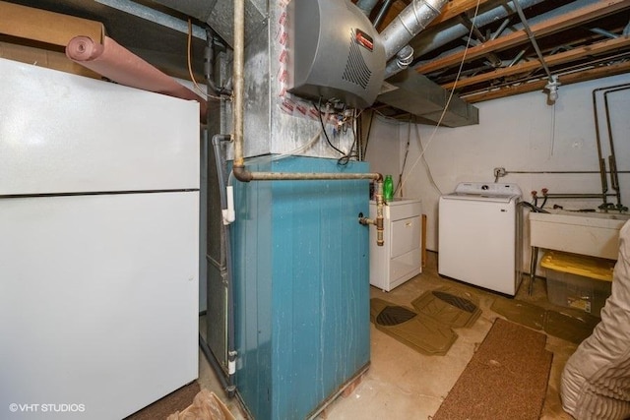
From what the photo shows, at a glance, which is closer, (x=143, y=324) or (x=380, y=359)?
(x=143, y=324)

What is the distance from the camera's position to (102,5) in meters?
1.11

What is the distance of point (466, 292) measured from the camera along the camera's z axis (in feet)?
8.67

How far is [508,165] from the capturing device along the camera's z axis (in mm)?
3010

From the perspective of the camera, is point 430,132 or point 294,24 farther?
point 430,132

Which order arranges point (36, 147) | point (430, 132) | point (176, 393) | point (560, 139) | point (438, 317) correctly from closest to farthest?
point (36, 147) → point (176, 393) → point (438, 317) → point (560, 139) → point (430, 132)

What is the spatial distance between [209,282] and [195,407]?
81cm

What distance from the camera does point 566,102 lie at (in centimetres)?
260

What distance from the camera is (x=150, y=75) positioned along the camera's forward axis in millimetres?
1097

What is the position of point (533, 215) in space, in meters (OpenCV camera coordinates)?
(2.24, 0.06, 2.41)

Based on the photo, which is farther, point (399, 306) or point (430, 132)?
point (430, 132)

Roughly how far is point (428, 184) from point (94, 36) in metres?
3.91

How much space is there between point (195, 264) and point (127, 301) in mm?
345

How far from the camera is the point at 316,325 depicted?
1.22 m

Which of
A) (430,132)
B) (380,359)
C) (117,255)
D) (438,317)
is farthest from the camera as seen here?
(430,132)

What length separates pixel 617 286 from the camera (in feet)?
3.64

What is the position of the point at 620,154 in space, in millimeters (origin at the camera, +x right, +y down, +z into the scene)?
(3069, -554, 2355)

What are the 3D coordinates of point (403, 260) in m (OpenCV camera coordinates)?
(1.04, 0.59, 2.78)

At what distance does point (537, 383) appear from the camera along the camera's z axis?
4.78 feet

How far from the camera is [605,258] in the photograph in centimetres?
204

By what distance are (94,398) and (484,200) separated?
11.2 feet

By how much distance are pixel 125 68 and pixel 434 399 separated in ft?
7.54

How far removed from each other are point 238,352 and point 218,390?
1.17 ft
